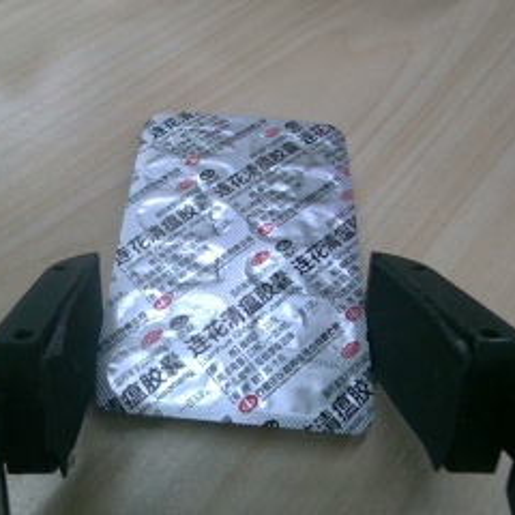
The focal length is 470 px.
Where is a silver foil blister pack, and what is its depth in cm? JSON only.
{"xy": [234, 348], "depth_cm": 8.7}
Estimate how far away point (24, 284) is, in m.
0.117
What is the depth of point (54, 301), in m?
0.076
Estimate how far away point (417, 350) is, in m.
0.077
